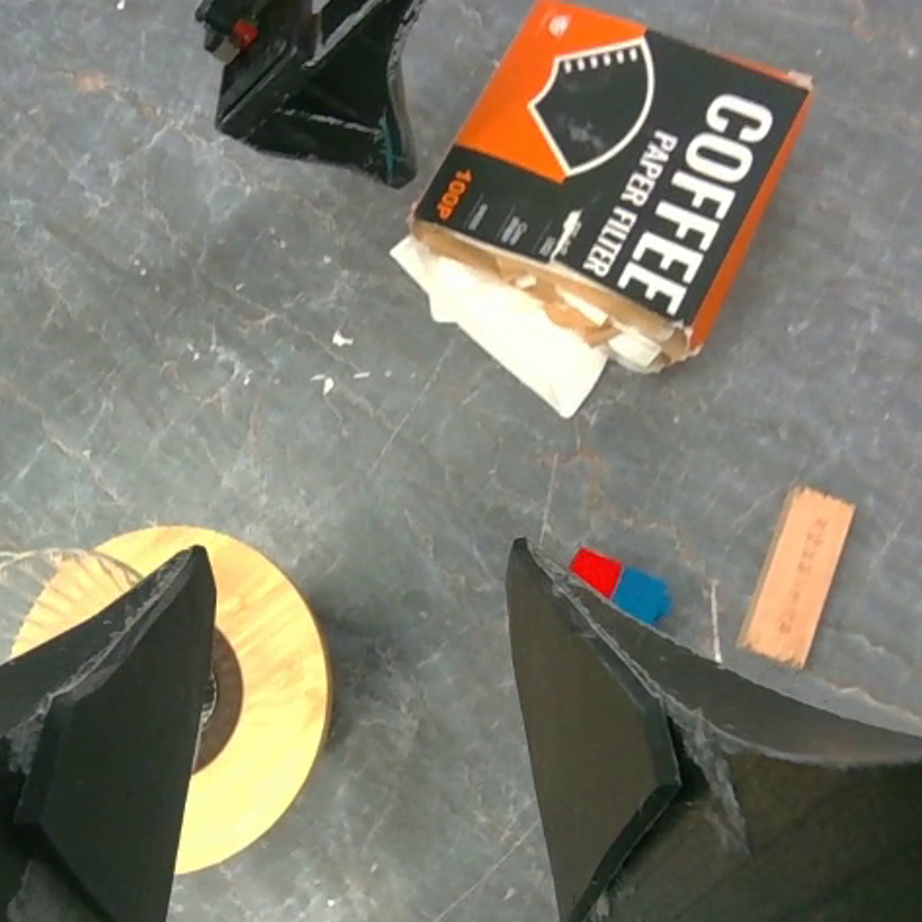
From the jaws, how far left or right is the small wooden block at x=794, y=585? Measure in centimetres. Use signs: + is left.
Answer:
-18.0
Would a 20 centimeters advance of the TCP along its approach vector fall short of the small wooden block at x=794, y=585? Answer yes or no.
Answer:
No.
